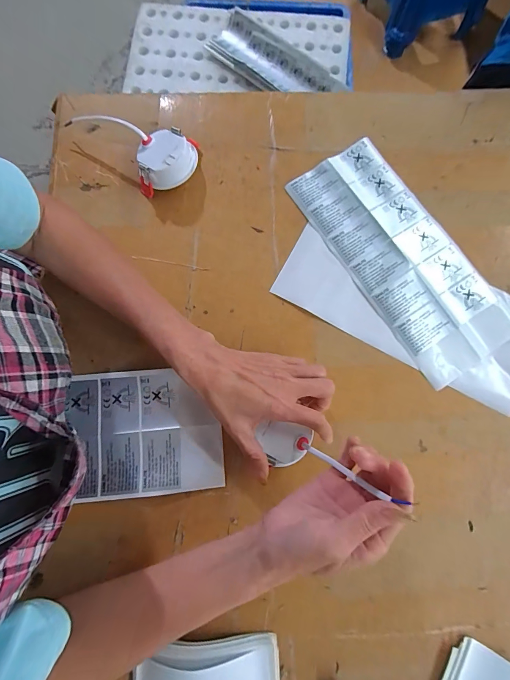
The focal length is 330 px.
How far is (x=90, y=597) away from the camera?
291mm

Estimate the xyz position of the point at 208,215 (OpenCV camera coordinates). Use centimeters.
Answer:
(-5.6, -15.1, 40.6)

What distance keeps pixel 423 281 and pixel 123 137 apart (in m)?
0.41

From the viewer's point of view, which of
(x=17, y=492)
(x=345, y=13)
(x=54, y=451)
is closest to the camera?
(x=17, y=492)

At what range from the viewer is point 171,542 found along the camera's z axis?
338 mm

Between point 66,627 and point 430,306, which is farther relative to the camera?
point 430,306

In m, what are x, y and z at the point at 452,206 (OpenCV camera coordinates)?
(0.243, -0.163, 0.411)

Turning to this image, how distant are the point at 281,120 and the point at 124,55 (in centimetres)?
158.5

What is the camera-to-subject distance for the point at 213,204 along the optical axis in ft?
1.35

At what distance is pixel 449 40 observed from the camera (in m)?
1.46

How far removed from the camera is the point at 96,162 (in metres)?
0.41

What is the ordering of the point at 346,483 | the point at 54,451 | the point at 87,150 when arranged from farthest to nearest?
the point at 87,150 → the point at 346,483 → the point at 54,451

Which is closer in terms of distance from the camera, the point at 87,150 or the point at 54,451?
the point at 54,451

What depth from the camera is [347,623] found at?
0.33 metres

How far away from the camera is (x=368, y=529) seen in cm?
24.1

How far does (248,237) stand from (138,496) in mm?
308

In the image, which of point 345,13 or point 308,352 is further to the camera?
point 345,13

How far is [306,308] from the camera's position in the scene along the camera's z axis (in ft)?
1.25

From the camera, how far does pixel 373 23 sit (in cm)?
153.8

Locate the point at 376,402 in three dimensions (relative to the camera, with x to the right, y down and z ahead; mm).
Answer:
(133, 69, 368)

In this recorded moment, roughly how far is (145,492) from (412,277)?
1.221ft

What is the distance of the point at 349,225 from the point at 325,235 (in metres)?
0.03

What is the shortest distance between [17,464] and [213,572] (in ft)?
0.57
